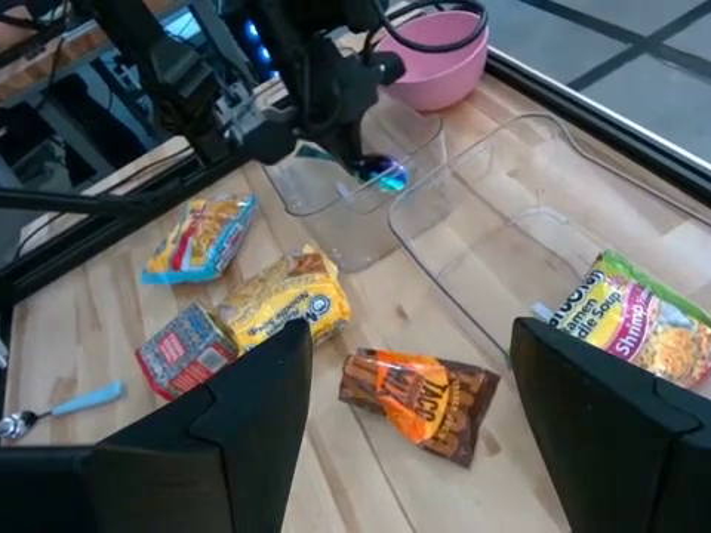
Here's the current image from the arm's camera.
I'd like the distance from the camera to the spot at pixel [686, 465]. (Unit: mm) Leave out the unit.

59

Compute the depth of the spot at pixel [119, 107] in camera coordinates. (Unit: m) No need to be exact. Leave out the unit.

1.94

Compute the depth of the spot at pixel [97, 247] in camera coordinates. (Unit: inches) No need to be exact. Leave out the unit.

27

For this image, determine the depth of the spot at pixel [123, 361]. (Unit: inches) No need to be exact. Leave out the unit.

22

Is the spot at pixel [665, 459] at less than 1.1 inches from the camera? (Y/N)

N

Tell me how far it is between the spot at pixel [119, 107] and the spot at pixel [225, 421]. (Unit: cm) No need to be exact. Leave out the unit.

219

